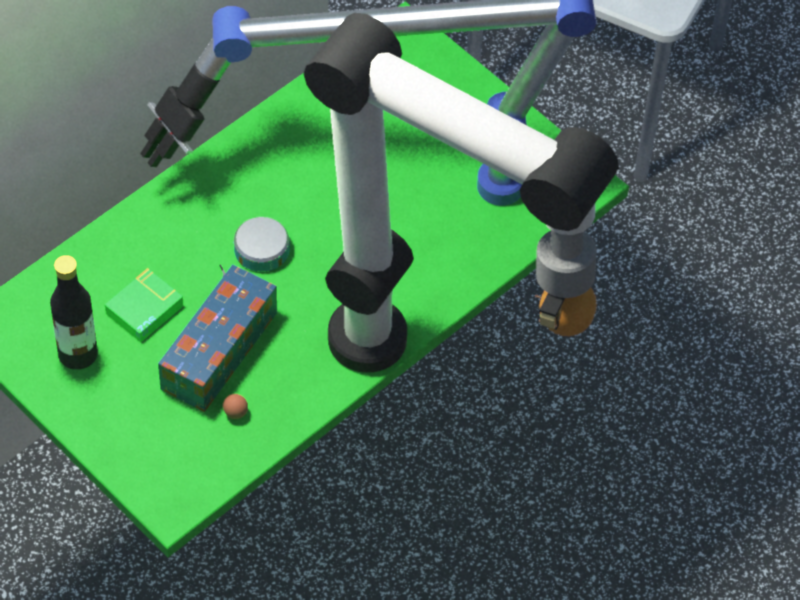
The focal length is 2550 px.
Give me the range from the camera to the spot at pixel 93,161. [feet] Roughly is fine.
approx. 14 ft
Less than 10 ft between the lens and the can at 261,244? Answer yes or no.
no
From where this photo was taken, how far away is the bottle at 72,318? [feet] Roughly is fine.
approx. 12 ft
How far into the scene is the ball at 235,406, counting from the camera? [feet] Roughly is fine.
approx. 12 ft
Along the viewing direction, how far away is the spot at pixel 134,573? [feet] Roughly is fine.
approx. 15 ft
